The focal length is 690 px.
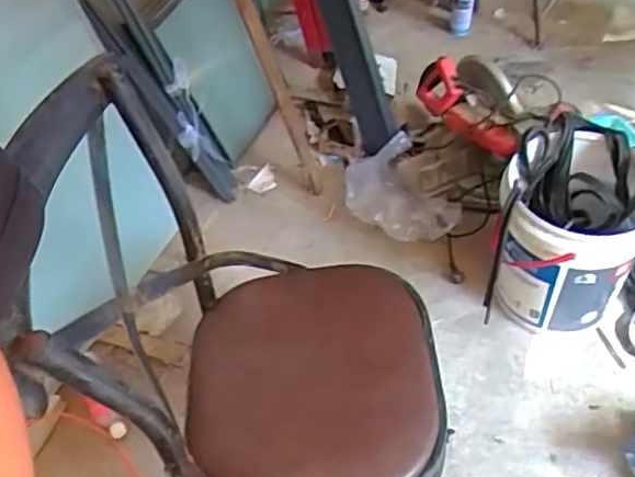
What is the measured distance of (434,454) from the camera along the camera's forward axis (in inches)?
37.54

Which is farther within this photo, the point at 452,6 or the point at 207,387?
the point at 452,6

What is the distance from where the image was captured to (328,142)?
2038 millimetres

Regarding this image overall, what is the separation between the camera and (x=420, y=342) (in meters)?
1.076

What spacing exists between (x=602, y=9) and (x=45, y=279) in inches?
92.81

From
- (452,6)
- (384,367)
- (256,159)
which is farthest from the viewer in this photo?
(452,6)

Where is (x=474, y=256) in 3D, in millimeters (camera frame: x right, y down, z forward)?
(392, 44, 1720)

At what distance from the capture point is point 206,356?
3.731ft

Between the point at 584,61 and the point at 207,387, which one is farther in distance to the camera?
the point at 584,61

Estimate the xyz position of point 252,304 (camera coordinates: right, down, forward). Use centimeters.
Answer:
(-11.0, 11.2, 117.9)

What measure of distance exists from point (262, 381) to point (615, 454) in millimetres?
783

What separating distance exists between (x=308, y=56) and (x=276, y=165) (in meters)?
0.555

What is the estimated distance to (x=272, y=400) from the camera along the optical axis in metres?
1.064

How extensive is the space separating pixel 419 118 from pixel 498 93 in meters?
0.535

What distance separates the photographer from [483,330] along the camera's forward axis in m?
1.607

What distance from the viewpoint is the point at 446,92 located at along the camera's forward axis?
1.772 meters

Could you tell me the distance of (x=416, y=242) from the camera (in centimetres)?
175.3

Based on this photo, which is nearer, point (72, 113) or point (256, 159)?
point (72, 113)

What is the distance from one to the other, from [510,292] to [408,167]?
47.8cm

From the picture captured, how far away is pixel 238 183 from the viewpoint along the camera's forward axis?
6.395ft

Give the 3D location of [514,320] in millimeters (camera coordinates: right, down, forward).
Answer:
(459, 191, 1602)

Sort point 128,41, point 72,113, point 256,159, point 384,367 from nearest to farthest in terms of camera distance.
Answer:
point 72,113 < point 384,367 < point 128,41 < point 256,159

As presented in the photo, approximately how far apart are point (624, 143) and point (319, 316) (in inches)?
33.09
